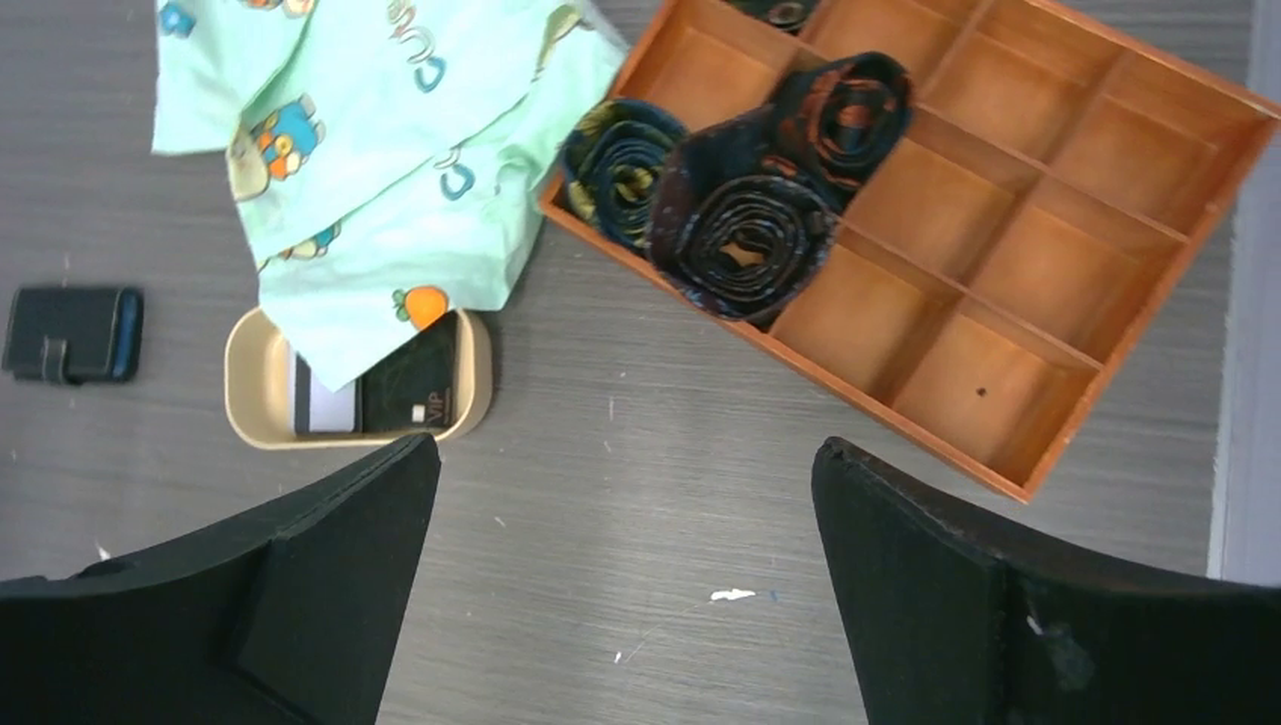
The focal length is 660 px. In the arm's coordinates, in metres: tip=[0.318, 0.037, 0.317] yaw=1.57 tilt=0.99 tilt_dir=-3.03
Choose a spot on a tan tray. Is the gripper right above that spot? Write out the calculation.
Tan tray: pixel (1034, 215)
Where the gripper would land: (700, 444)
Error right in the image ≈ 0.213 m
Error up in the image ≈ 0.144 m
Image right, in the arm's axes = (cos(yaw), sin(yaw)) = (cos(1.57), sin(1.57)) = (0.001, 1.000)
Image up, in the arm's axes = (-sin(yaw), cos(yaw)) = (-1.000, 0.001)
Move = error right × image right + error up × image up = 0.213 × (0.001, 1.000) + 0.144 × (-1.000, 0.001) = (-0.144, 0.213) m
New position = tip + move = (0.318, 0.037) + (-0.144, 0.213) = (0.174, 0.250) m
Length of the move = √((-0.144)² + 0.213²) = 0.257 m
Lined up (within 0.02 m)? 0.257 ≥ 0.02, so no
